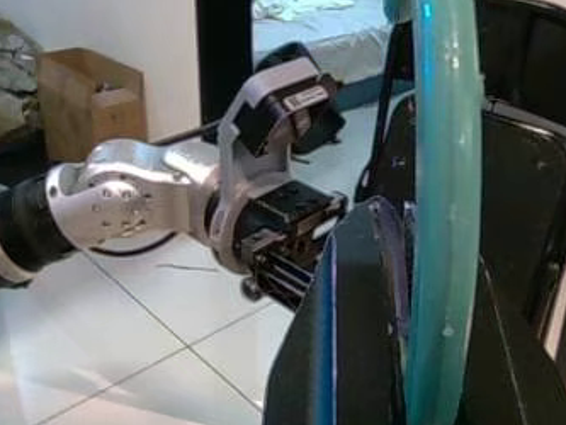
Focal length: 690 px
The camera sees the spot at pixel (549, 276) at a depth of 104.5 cm.
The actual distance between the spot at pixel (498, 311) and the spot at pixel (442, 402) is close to 1.8 cm.
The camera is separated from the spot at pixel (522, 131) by 104.7 cm.
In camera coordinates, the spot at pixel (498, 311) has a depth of 7.9 cm.
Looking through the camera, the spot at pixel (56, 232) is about 45.2 cm away.
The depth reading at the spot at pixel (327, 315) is 7.8 cm.
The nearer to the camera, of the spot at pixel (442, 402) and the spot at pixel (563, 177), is the spot at pixel (442, 402).
